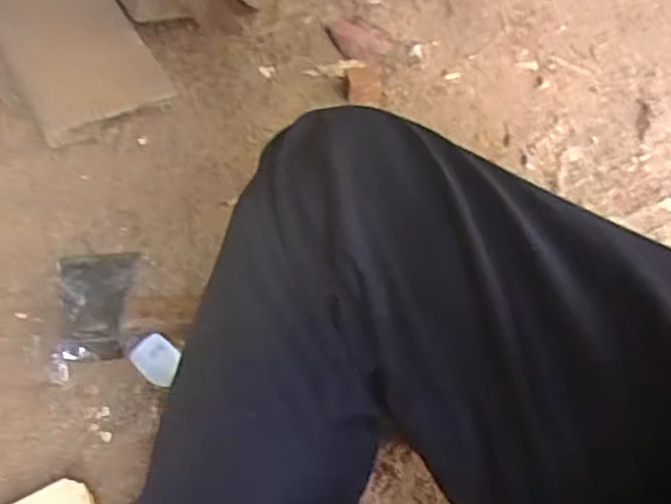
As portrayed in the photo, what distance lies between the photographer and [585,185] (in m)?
0.847

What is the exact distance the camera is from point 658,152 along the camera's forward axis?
0.887m

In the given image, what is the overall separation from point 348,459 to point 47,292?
0.422 meters

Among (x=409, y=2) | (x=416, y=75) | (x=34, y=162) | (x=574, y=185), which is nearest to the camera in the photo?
(x=34, y=162)

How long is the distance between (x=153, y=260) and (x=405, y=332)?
1.361 feet

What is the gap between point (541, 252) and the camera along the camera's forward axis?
0.367m

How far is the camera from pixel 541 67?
99.4cm

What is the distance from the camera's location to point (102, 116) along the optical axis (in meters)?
0.768

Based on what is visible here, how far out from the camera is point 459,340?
36.3 cm

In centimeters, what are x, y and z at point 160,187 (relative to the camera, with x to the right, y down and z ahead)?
(-18.7, -6.9, 76.1)

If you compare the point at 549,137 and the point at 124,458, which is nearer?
the point at 124,458

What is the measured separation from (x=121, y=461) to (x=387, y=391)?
0.319 meters

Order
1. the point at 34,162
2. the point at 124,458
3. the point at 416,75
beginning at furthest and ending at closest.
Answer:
the point at 416,75 → the point at 34,162 → the point at 124,458

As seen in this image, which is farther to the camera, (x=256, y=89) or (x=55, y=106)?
(x=256, y=89)

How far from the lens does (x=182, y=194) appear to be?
763 millimetres

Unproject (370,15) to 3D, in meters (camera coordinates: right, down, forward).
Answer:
(0.050, -0.342, 1.031)

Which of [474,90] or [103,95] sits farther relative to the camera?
[474,90]

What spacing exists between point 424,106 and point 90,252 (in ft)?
1.461

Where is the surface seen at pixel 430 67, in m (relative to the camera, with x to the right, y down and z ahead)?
(0.126, -0.246, 0.952)

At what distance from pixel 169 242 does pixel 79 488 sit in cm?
26.8

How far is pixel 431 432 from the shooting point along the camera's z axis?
14.63 inches

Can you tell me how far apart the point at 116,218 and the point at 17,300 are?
127 millimetres

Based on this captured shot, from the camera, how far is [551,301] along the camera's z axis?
360 mm
